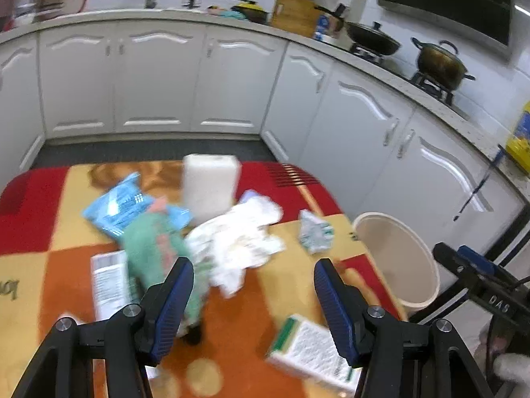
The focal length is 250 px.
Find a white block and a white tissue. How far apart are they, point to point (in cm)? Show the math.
White block: at (211, 178), depth: about 26.3 cm
White tissue: at (235, 241), depth: about 24.5 cm
Difference in the image plane: about 7.1 cm
Depth difference = 26.3 - 24.5 = 1.8 cm
Total distance = sqrt(difference in the image plane^2 + depth difference^2) = sqrt(7.1^2 + 1.8^2) = 7.3 cm
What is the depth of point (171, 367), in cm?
17.6
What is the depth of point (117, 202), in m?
0.249
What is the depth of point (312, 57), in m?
1.009
